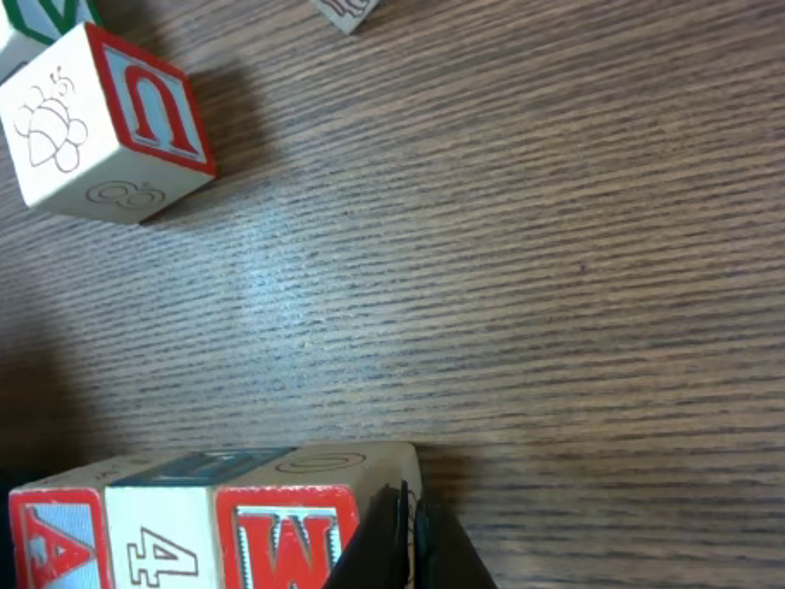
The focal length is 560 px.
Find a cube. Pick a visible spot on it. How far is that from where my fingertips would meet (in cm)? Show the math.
Where the fingertips would meet: at (408, 513), depth ≈ 9.5 cm
Cube: at (111, 152), depth ≈ 11.2 cm
Forward = object depth − fingertip depth = 11.2 − 9.5 = 1.7 cm
Right of the fingertips ≈ -6.0 cm
Down from the fingertips ≈ -6.6 cm
Distance = √(forward² + right² + down²) = √(1.7² + (-6.0)² + (-6.6)²) = 9.1 cm
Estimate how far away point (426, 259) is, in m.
0.120
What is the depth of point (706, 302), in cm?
10.1
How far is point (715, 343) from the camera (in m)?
0.101
